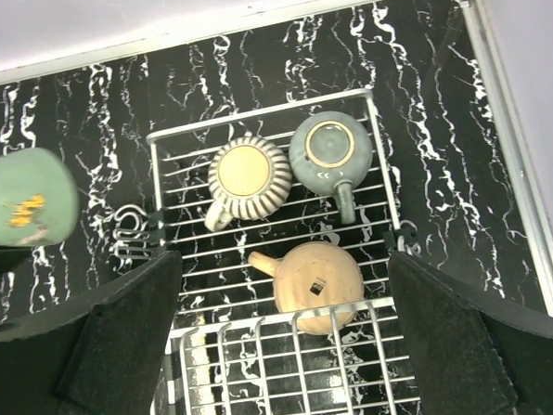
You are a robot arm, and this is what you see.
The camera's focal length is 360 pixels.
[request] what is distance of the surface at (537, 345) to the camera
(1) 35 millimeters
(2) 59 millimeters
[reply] 2
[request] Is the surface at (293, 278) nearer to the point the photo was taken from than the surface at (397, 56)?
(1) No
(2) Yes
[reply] 2
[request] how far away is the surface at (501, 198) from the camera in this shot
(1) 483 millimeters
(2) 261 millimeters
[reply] 1
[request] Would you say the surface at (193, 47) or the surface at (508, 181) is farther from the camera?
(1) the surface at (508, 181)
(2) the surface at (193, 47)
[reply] 2
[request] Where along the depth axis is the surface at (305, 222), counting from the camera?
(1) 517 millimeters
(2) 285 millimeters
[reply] 1
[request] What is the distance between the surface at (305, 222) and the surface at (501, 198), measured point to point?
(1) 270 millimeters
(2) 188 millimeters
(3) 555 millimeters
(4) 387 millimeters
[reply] 1
